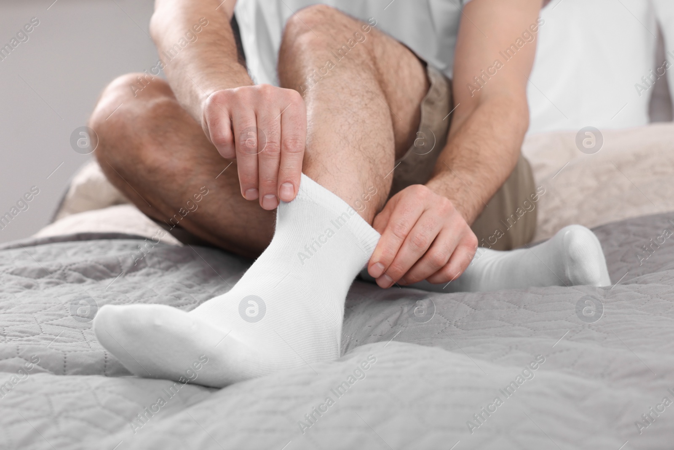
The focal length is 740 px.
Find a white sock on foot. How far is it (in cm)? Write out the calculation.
Location: (255, 303)
Endpoints: (130, 370), (379, 235)
Apparent span = sqrt((379 - 130)^2 + (370 - 235)^2) = 283 px
True span ≈ 27.0 cm
Depth = focal length * true span / apparent span = 740 * 27.0 / 283 = 70.6 cm
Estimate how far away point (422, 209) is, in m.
0.837
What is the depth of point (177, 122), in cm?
103.8
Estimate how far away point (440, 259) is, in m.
0.830
